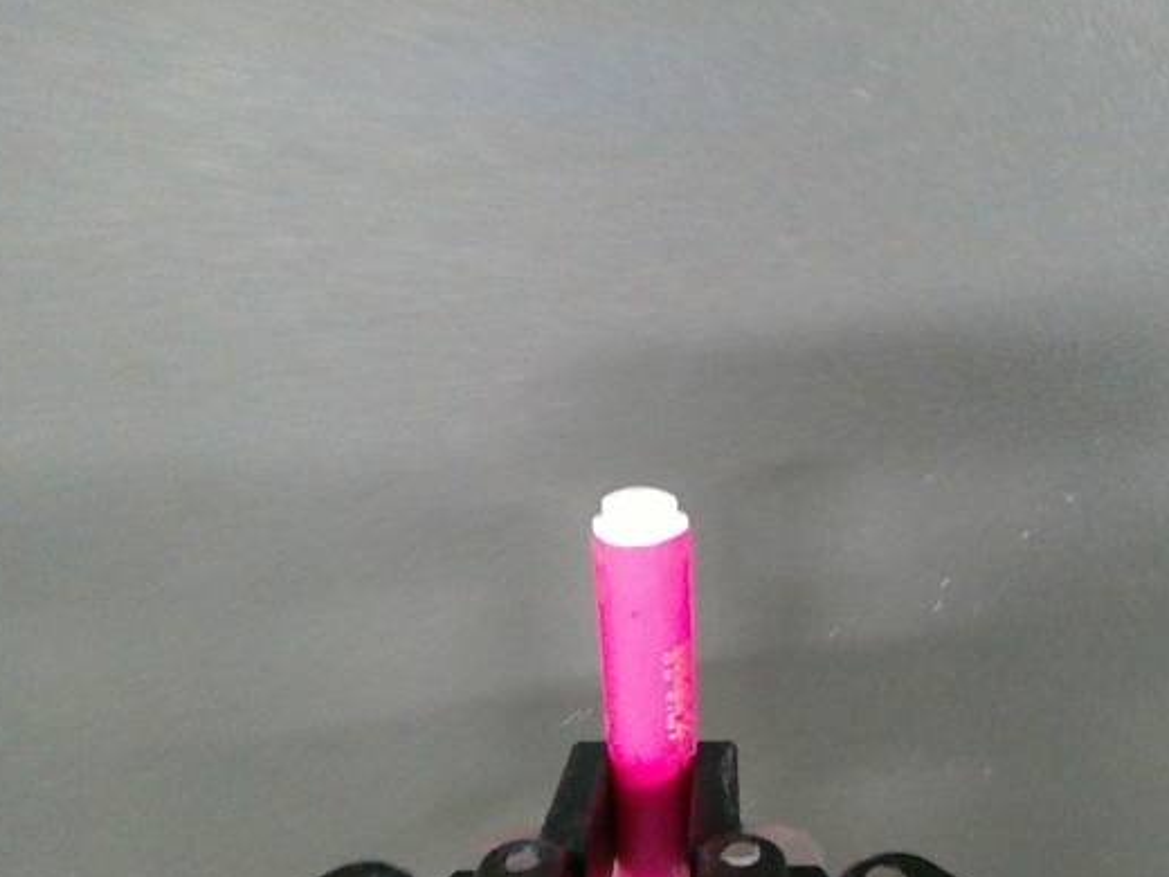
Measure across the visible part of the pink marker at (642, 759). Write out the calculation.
Actual size ≈ 1.3 cm
Edge pixels: (611, 761), (692, 758)
Size in pixels = √((692 - 611)² + (761 - 758)²) = 81 px
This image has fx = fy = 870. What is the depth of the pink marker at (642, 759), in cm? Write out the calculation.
Depth = focal length · actual size / size in pixels = 870 · 1.3 / 81 = 14.0 cm
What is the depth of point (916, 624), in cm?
20.5
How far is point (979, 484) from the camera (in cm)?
19.6
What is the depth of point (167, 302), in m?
0.176
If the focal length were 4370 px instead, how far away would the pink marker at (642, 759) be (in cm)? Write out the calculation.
Depth = focal length · actual size / size in pixels = 4370 · 1.3 / 81 = 70.1 cm
